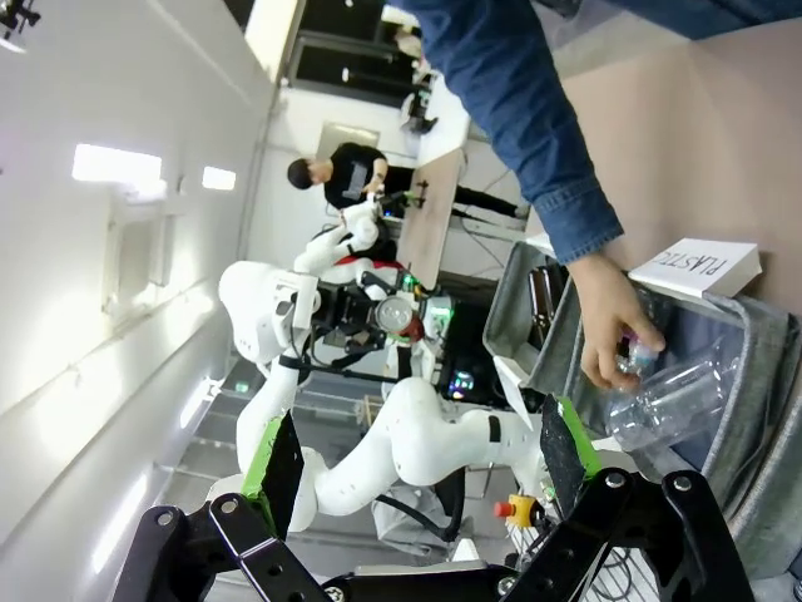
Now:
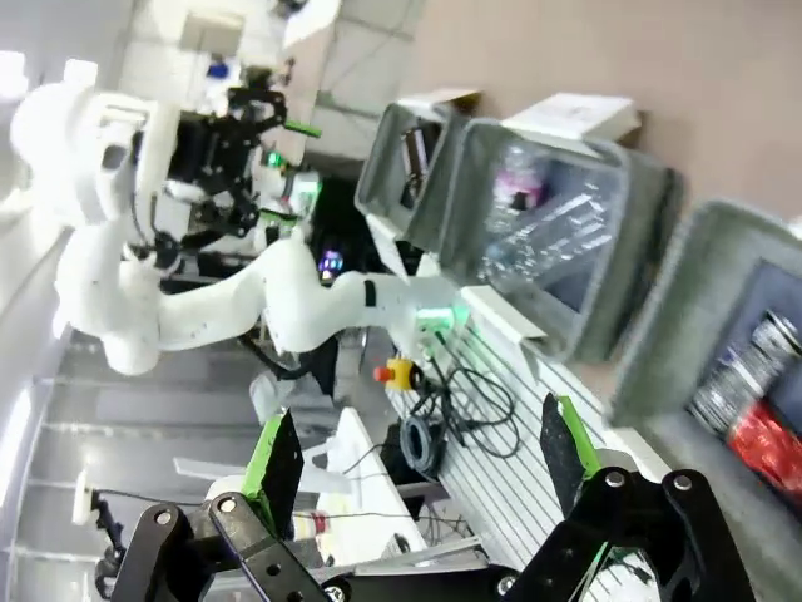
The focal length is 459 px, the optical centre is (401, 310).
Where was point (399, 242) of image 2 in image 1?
[523, 389]
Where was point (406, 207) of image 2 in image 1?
[533, 346]
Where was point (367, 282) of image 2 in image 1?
[492, 418]
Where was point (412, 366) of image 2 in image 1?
[534, 503]
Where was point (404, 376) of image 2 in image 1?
[524, 513]
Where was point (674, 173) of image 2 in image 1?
[797, 321]
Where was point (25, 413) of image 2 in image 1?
[140, 494]
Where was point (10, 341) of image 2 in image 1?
[133, 424]
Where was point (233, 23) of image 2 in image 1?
[368, 136]
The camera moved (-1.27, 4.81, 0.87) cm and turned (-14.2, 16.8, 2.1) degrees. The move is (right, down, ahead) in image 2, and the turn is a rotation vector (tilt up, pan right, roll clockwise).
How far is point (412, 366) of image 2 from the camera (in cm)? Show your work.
Same point in image 1: (534, 503)
Lens distortion: too large to triangulate
Depth by eye ≈ 108.2 cm
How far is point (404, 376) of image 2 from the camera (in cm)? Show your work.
Same point in image 1: (524, 513)
Lens distortion: too large to triangulate
Depth by eye ≈ 107.1 cm
